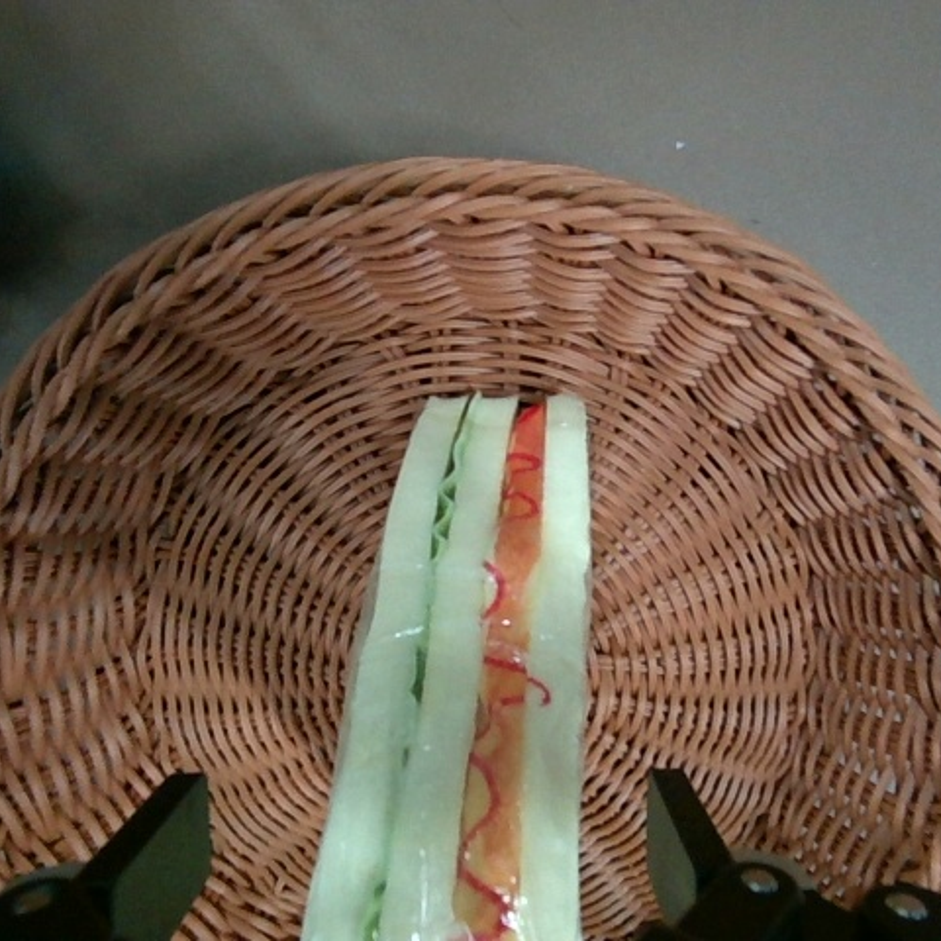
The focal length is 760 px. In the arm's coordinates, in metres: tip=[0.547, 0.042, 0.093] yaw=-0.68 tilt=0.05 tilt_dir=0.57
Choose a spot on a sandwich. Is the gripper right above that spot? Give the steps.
Sandwich: pixel (483, 667)
Where the gripper would land: (480, 723)
Offset right in the image ≈ 0.000 m
Offset up in the image ≈ 0.011 m
Image right, in the arm's axes = (cos(yaw), sin(yaw)) = (cos(-0.68), sin(-0.68)) = (0.778, -0.629)
Image up, in the arm's axes = (-sin(yaw), cos(yaw)) = (0.629, 0.778)
Move = offset right · image right + offset up · image up = 0.000 · (0.778, -0.629) + 0.011 · (0.629, 0.778) = (0.007, 0.009) m
New position = tip + move = (0.547, 0.042) + (0.007, 0.009) = (0.554, 0.051) m
Length of the move = √(0.007² + 0.009²) = 0.011 m
Lined up (within 0.02 m)? 0.011 < 0.02, so yes
